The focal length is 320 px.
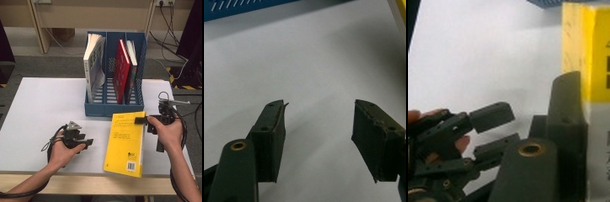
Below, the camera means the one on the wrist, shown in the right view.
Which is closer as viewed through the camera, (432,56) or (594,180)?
(594,180)

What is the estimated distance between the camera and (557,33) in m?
0.321

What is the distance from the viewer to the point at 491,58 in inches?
16.11

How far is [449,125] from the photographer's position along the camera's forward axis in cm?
32.3

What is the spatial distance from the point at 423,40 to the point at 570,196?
54.5 centimetres

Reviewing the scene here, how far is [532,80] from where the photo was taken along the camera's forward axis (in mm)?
339

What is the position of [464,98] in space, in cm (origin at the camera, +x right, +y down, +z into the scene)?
(-5.5, -0.5, 44.4)

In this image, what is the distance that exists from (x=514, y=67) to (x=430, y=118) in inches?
4.05

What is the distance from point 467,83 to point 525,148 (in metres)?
0.377

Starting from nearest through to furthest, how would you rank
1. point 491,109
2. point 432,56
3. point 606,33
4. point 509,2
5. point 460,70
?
1. point 606,33
2. point 491,109
3. point 509,2
4. point 460,70
5. point 432,56

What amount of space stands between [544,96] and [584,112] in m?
0.238

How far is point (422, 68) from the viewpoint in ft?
1.862

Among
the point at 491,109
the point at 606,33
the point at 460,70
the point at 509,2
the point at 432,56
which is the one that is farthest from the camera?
the point at 432,56

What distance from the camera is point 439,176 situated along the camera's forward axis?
28.3cm

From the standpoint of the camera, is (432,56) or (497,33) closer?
(497,33)

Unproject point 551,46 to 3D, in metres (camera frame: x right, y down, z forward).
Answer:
(0.044, -0.056, 0.324)

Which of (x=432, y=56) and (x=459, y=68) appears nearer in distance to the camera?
(x=459, y=68)

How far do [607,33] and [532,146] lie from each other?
31 millimetres

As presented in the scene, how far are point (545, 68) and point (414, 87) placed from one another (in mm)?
316

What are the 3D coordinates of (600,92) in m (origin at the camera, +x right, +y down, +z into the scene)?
(0.022, -0.002, 0.075)

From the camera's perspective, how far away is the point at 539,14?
0.346m

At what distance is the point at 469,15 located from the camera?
475 mm

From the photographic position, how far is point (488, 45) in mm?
419
